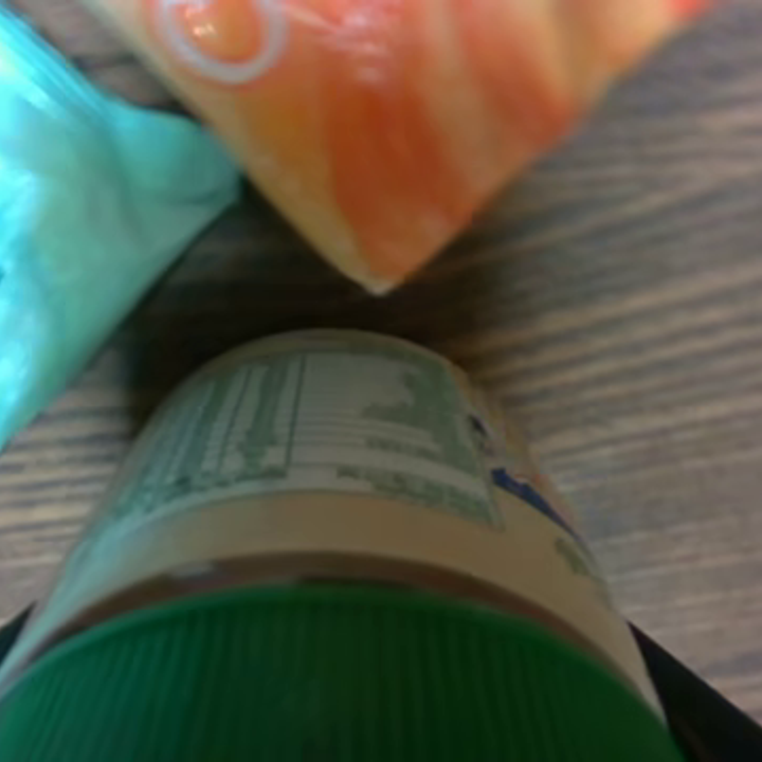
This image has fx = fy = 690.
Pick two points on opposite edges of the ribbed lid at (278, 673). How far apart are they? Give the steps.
True size: about 4.9 cm
Opposite edges: (28, 673), (610, 673)
Apparent size = 610 - 28 = 582 px
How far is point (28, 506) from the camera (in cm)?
12.2
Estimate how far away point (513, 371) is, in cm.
11.0
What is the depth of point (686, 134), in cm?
9.7
